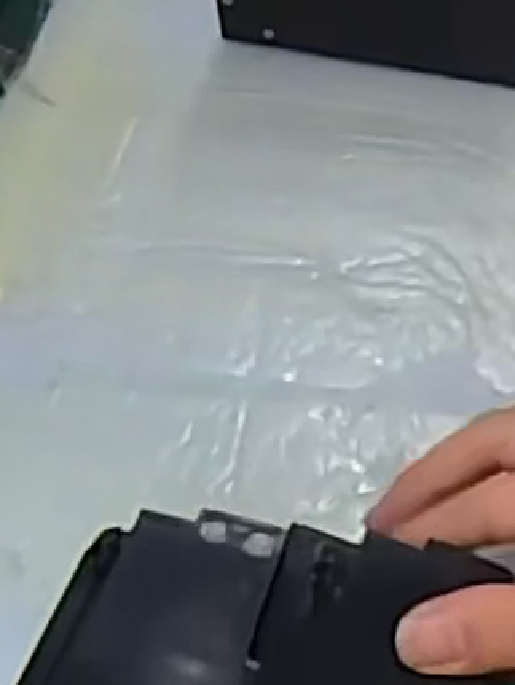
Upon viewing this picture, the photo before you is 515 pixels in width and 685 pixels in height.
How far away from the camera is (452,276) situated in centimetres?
45.4

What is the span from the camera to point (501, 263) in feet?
1.490

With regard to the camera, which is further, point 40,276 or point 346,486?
point 40,276

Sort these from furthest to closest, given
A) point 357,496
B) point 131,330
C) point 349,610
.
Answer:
1. point 131,330
2. point 357,496
3. point 349,610

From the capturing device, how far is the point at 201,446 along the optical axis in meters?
0.423

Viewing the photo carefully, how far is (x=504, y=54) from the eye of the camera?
19.62 inches

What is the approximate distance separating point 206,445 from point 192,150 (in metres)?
0.148

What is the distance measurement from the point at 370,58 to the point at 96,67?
0.129 meters

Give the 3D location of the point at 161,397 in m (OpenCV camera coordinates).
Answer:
(-0.035, 0.020, 0.439)

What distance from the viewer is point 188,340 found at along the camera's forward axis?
451 mm

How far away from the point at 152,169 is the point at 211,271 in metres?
0.064

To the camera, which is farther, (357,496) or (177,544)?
(357,496)

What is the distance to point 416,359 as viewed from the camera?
43.3 cm

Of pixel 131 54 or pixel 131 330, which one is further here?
pixel 131 54

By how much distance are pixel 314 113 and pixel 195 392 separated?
0.493 ft

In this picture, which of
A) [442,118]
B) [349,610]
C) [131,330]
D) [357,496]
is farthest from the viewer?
[442,118]

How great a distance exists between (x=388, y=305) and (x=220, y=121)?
0.127 m

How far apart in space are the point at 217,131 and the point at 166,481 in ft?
0.568

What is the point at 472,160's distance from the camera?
0.492 meters

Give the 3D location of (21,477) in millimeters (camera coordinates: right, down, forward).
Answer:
(-83, 47, 422)

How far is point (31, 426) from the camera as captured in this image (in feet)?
1.432

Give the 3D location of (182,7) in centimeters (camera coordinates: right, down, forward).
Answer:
(-3.7, -16.3, 56.5)

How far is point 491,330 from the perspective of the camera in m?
0.438
